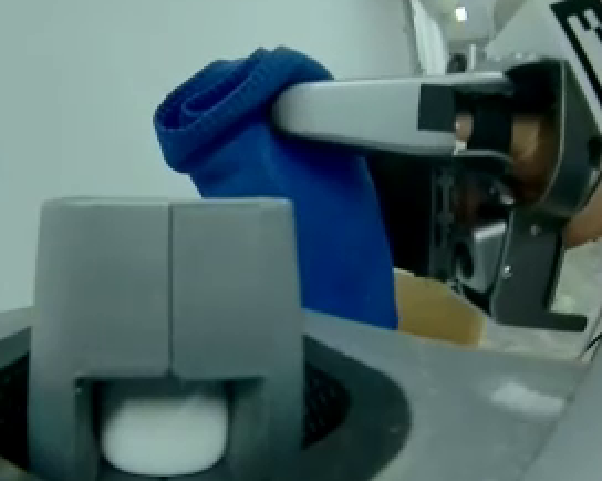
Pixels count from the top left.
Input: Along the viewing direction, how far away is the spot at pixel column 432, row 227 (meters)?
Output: 0.198 meters
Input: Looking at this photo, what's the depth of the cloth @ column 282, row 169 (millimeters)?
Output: 147 millimeters
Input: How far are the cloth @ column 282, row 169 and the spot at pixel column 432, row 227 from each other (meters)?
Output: 0.097 meters
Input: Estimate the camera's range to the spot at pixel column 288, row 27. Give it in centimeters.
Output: 139.9 centimeters
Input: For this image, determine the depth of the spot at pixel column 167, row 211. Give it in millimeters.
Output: 66 millimeters
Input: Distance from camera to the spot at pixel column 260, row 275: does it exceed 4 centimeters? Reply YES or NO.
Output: YES
